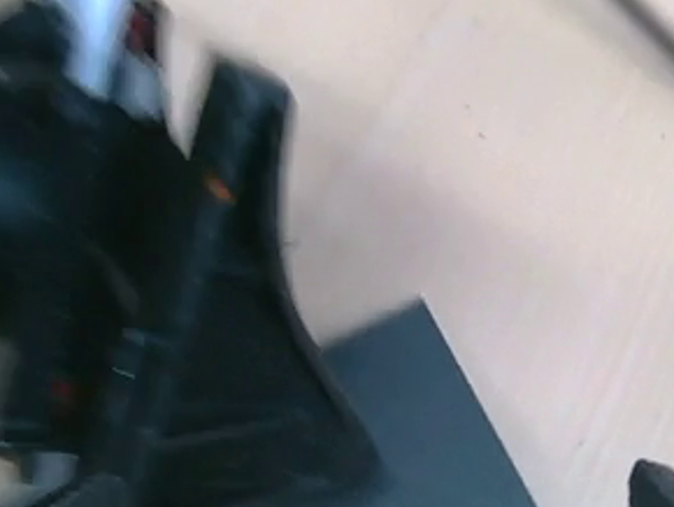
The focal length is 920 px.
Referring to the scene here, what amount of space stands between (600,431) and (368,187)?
0.373 feet

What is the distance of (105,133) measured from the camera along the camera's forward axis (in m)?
0.181

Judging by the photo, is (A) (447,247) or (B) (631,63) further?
(B) (631,63)

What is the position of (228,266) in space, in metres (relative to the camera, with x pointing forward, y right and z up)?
(0.187, -0.021, -0.003)

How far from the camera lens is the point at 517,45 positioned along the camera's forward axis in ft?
1.123

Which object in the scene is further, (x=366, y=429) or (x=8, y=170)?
(x=366, y=429)

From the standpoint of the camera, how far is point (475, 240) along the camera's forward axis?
314 millimetres

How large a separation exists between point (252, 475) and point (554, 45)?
0.664 ft

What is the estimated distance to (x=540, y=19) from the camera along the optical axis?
0.347 m

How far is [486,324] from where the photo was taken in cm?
30.3

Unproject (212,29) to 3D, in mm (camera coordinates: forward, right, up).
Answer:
(343, -43, 79)

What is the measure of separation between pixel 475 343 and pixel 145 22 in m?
0.152

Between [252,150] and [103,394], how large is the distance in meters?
0.057

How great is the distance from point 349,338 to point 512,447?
6.3 centimetres

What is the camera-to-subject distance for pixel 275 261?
0.188 meters

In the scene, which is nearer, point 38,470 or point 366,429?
point 38,470

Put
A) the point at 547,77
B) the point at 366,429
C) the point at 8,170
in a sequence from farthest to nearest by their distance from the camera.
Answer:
the point at 547,77
the point at 366,429
the point at 8,170

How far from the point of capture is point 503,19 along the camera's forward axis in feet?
1.136

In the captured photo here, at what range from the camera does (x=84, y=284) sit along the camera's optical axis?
18.9cm

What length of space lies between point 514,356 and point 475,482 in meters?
0.051

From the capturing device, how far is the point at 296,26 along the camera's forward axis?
344 mm

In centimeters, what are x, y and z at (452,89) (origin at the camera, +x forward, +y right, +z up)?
(33.5, 4.1, 5.8)

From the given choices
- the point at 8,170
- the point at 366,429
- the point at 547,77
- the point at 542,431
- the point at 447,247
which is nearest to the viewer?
the point at 8,170
